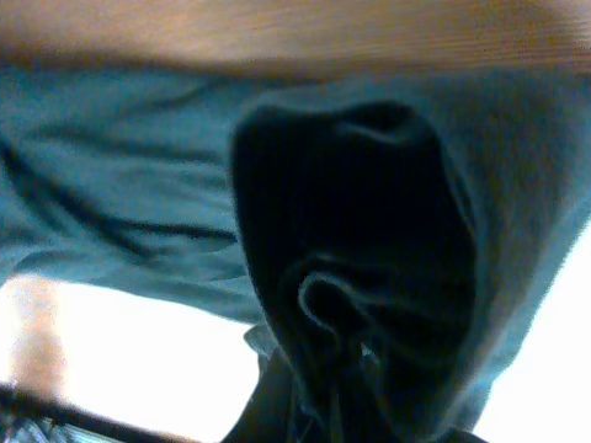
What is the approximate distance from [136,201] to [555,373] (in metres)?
0.299

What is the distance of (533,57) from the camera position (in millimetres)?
164

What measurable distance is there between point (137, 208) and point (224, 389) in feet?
0.642

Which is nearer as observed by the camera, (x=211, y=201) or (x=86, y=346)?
(x=211, y=201)

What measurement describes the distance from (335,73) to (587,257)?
15.8cm

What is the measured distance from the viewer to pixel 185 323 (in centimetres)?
35.4

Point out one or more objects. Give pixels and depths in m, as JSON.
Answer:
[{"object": "T-shirt", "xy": [84, 198], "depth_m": 0.307}]

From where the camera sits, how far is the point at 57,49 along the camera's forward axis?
0.261 metres

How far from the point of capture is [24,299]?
44.9cm

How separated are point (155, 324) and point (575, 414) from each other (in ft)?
1.095

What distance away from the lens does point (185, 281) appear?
31.9 centimetres

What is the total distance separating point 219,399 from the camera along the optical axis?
0.394 meters

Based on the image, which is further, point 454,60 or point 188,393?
point 188,393

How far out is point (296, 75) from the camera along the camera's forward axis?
0.208 m

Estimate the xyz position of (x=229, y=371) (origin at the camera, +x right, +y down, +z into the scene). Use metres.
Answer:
(-0.059, 0.135, 0.364)

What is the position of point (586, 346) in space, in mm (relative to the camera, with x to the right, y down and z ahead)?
(166, 71, 218)

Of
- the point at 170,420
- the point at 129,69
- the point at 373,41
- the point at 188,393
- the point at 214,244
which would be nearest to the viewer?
the point at 373,41

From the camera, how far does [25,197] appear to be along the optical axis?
31.5 cm
